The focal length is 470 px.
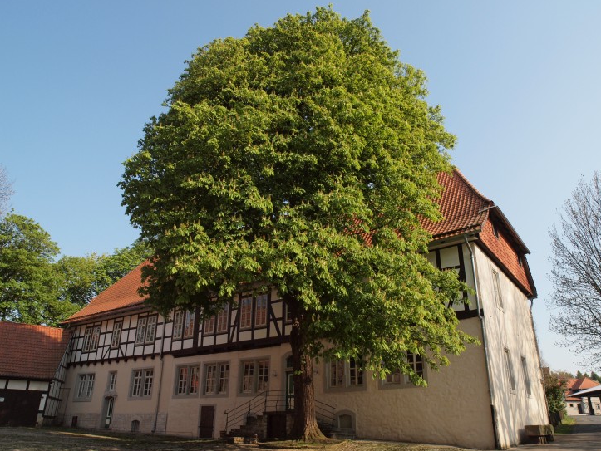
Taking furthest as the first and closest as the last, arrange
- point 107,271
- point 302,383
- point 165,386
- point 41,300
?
point 107,271
point 41,300
point 165,386
point 302,383

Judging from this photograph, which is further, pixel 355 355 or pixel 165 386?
pixel 165 386

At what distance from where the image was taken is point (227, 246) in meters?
10.7

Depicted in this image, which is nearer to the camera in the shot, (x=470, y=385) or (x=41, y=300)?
(x=470, y=385)

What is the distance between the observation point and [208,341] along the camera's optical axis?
22199mm

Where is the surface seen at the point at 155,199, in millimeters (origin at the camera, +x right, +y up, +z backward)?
(-3467, 619, -11241)

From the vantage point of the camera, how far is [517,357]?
17650mm

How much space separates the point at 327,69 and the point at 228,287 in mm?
6144

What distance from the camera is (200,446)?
14584mm

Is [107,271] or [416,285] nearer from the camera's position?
[416,285]

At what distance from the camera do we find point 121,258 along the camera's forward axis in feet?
143

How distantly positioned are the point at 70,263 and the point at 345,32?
115ft

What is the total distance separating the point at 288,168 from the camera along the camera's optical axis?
11.7 m

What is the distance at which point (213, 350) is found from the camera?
21833mm

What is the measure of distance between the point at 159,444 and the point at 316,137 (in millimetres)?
11412

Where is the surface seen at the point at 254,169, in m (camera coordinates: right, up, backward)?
(-1.14, 1.39, -11.65)

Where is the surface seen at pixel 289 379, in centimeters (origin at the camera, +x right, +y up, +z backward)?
(-43, -618, -1860)

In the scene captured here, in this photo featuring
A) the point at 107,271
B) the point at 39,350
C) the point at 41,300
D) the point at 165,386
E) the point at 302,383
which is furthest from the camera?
the point at 107,271

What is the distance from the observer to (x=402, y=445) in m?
13.6

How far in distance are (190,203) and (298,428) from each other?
7072 mm

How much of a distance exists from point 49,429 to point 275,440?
594 inches

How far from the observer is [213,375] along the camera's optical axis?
21615 mm

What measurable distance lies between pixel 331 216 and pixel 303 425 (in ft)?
20.6
